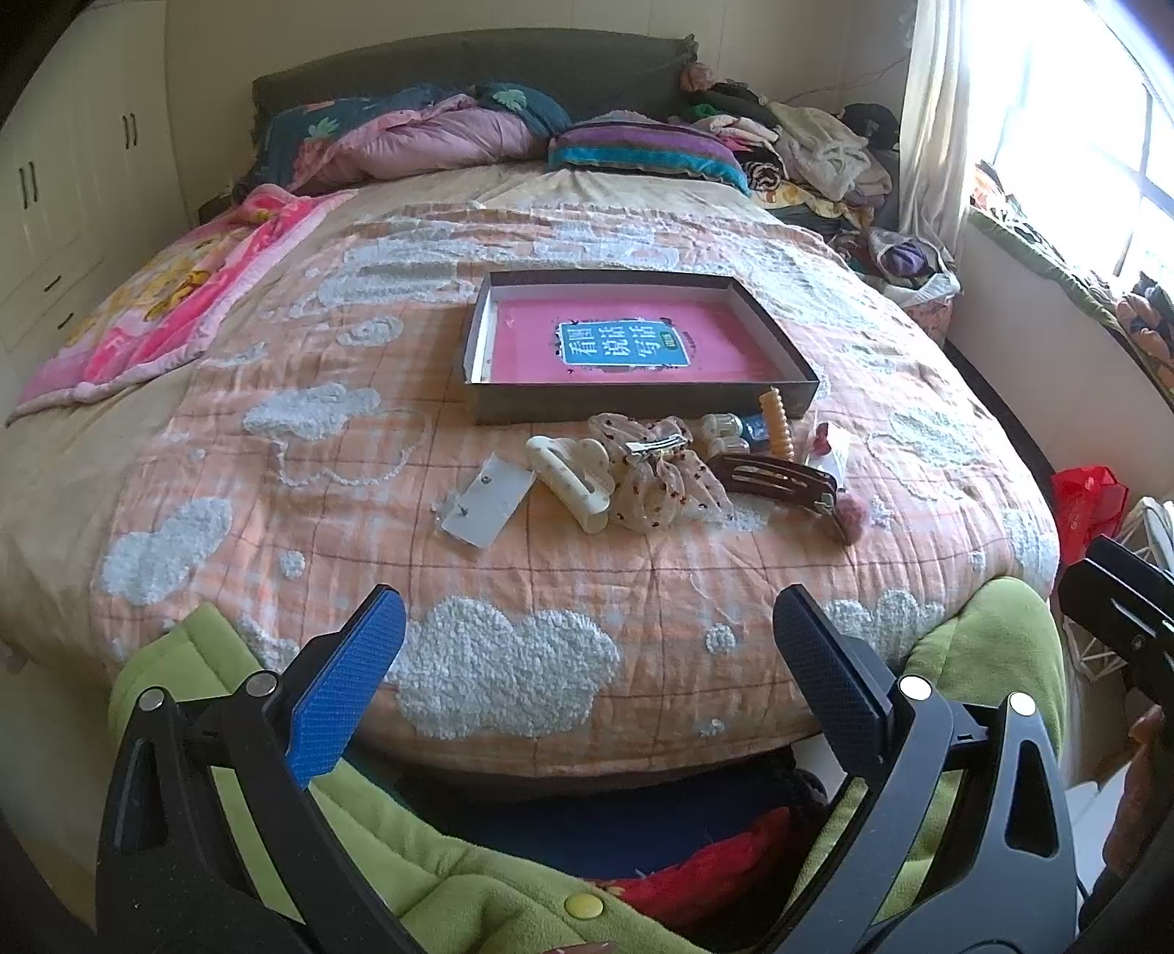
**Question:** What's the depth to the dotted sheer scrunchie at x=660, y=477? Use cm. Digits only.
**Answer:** 28.9

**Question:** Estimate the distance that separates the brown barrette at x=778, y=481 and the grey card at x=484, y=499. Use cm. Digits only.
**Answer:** 21.4

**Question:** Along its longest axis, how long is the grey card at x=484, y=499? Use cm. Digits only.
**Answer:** 6.4

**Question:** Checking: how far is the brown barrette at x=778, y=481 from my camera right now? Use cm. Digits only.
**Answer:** 32.0

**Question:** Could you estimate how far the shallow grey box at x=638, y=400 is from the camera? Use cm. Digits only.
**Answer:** 35.1

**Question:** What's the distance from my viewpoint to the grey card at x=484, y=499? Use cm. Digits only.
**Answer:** 29.8

